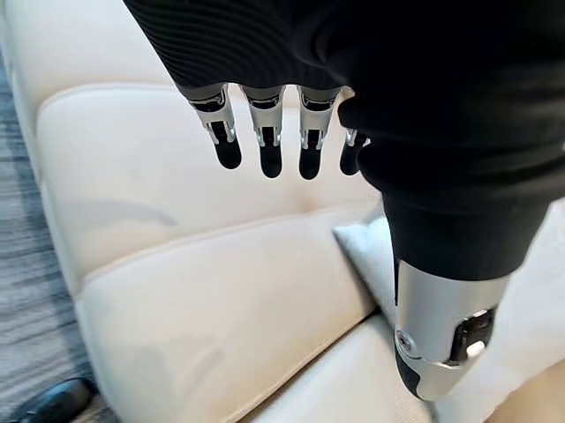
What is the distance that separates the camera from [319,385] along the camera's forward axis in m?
0.339

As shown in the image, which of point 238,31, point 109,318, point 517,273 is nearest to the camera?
point 238,31

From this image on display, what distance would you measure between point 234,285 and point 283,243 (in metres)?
0.094

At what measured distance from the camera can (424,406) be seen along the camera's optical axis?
434 mm

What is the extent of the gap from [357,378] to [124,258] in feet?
1.062

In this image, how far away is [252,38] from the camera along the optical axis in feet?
0.227

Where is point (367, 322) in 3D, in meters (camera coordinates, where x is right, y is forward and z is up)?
(0.123, 0.429, -0.149)

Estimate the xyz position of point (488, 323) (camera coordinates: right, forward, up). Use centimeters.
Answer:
(4.6, 6.4, -2.2)

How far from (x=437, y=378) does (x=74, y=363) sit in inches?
25.04

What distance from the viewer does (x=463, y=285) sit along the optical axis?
5.7 centimetres

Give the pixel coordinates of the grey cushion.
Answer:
(366, 251)

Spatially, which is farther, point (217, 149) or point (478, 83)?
point (217, 149)

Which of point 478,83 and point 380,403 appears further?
point 380,403

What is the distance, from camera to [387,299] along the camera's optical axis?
440 mm

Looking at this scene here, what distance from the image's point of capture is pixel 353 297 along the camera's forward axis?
0.427 m

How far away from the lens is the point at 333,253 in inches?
16.82

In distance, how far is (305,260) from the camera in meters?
0.386

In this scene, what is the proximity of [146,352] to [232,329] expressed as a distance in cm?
8.1
